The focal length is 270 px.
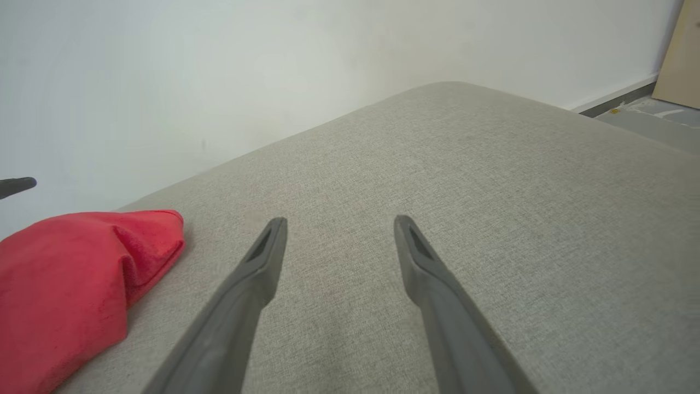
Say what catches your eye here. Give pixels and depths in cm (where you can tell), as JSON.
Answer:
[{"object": "beige panel", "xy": [681, 59]}, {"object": "dark skirting", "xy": [618, 101], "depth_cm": 73.5}]

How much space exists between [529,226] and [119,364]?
0.292 metres

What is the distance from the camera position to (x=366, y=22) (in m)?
0.509

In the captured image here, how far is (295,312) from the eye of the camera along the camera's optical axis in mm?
171

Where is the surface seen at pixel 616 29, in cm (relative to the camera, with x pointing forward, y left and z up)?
(63.8, -67.6, 48.9)

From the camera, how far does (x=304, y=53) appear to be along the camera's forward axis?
20.10 inches

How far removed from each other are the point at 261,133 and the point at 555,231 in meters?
0.554

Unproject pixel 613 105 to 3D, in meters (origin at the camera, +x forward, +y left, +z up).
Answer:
(0.738, -0.753, 0.331)

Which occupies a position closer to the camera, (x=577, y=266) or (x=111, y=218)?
(x=577, y=266)

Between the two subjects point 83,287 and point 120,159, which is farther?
point 120,159

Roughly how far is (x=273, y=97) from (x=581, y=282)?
1.859 ft

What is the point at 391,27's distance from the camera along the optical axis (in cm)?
52.3

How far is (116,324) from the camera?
0.182 m

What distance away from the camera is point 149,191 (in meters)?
0.569

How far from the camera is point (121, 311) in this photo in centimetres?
18.6

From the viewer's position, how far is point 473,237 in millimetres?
180

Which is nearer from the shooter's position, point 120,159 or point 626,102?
point 120,159

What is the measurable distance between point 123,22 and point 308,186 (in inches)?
18.61
